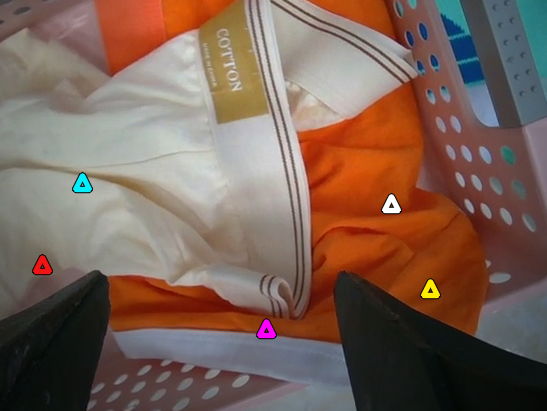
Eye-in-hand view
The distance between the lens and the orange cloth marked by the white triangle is 22.1 centimeters.
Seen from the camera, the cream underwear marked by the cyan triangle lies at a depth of 20.9 centimeters.
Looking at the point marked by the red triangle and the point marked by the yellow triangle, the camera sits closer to the point marked by the yellow triangle.
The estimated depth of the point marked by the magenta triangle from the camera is 19.9 centimeters.
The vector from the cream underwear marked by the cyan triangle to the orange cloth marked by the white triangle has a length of 14.5 centimeters.
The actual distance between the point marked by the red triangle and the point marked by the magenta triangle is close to 13.4 centimeters.
